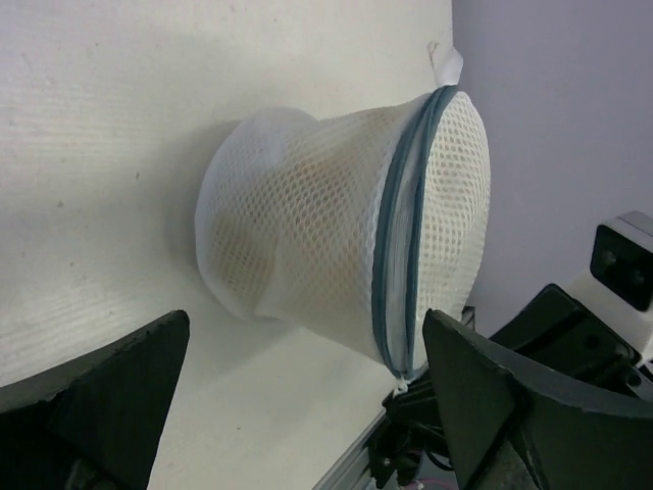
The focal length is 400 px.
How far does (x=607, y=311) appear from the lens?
224mm

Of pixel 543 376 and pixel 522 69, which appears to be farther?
pixel 522 69

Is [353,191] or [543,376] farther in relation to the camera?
[353,191]

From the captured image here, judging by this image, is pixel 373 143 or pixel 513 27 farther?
pixel 513 27

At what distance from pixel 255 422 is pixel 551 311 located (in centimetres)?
23.1

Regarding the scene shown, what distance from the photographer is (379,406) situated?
18.99 inches

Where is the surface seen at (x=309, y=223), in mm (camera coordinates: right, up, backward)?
(-11, 12, -189)

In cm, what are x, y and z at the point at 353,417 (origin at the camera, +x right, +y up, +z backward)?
(2.2, -18.6, -43.6)

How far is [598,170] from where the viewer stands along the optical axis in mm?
594

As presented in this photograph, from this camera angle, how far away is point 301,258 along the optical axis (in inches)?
7.62

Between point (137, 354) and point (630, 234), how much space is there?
0.237 meters

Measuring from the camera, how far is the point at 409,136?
176 mm

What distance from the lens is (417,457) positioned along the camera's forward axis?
55.3 cm

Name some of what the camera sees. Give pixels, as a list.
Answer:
- mesh (296, 230)

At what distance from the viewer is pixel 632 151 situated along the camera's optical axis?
567 millimetres

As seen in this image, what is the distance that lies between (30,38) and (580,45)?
665mm

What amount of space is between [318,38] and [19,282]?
0.299 metres

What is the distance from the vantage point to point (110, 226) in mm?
218
